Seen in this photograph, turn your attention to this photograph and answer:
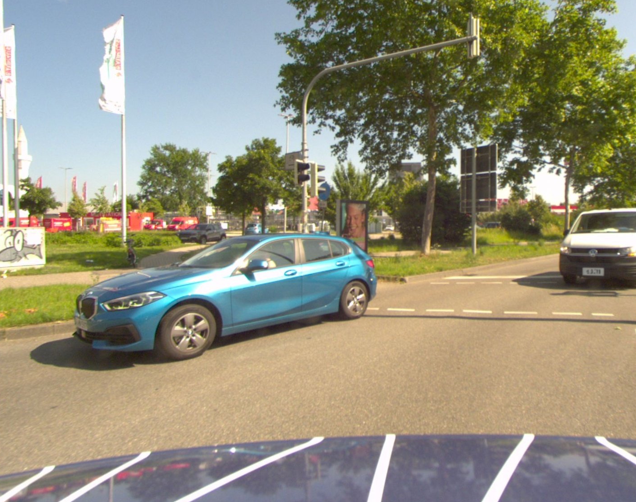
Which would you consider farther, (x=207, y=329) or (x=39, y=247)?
(x=39, y=247)

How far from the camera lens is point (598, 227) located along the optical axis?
1045 centimetres

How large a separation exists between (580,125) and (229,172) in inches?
836

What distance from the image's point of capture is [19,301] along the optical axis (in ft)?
29.3

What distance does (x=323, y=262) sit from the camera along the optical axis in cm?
699

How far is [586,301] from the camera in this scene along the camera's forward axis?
25.1 ft

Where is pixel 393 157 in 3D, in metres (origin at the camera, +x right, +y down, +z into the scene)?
(3.60, -4.28, 18.20)

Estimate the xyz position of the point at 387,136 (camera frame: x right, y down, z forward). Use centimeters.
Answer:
(315, -494, 1716)

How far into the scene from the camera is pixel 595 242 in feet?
29.9

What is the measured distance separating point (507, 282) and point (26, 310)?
1069 cm

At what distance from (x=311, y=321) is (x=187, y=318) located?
1.77 m

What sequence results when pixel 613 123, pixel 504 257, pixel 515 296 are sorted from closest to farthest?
1. pixel 515 296
2. pixel 504 257
3. pixel 613 123

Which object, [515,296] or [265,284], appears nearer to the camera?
[265,284]

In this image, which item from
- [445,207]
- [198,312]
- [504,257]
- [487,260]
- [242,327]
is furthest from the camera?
[445,207]

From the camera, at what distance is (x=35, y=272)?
1378cm

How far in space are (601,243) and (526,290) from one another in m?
2.16

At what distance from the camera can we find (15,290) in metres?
11.5

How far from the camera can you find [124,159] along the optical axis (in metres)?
22.7

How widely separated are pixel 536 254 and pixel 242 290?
16.7 meters

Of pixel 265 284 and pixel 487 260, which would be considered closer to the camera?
pixel 265 284

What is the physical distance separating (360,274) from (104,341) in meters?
3.53

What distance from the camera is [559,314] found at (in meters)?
6.69

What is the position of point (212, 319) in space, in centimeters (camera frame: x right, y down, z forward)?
(-119, 81, 531)
